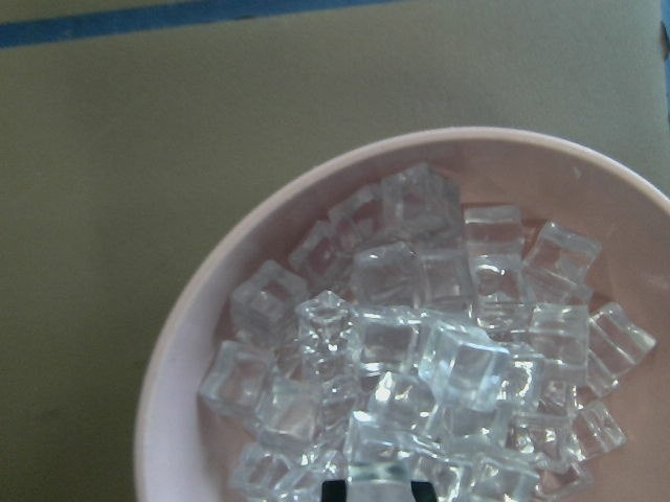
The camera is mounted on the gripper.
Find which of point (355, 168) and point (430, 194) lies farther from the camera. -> point (430, 194)
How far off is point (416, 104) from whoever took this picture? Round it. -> ~24 centimeters
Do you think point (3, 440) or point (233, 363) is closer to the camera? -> point (233, 363)
